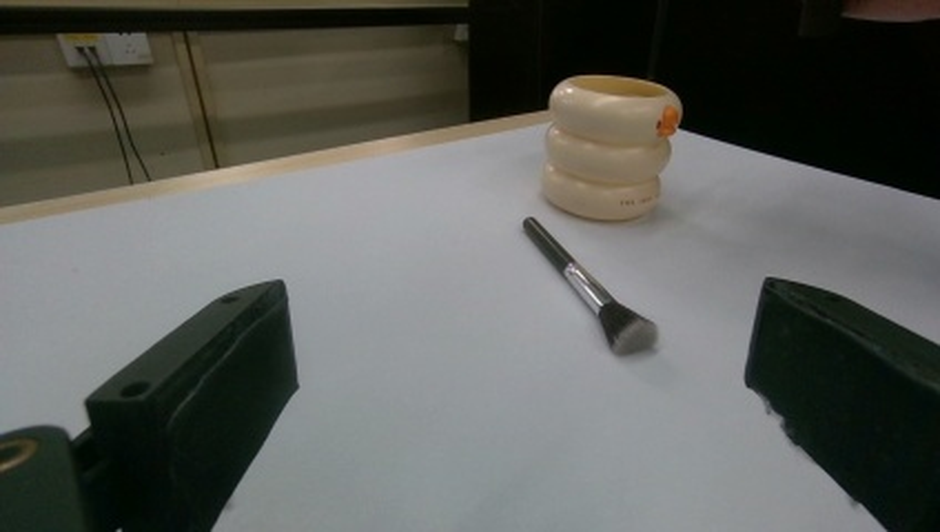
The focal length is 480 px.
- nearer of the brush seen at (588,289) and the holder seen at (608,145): The brush
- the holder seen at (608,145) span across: 96 millimetres
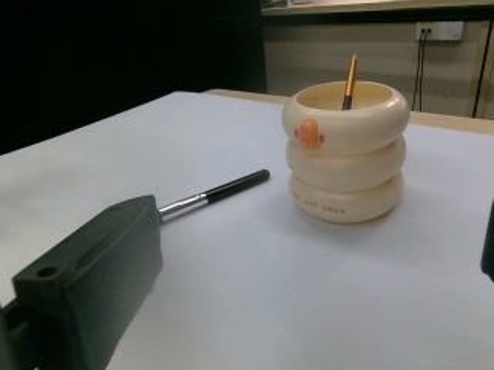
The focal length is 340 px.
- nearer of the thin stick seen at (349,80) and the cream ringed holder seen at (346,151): The cream ringed holder
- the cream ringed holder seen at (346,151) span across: 96 millimetres
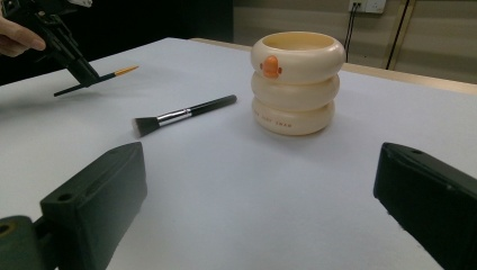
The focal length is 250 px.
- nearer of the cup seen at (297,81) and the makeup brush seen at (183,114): The cup
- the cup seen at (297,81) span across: 97 millimetres
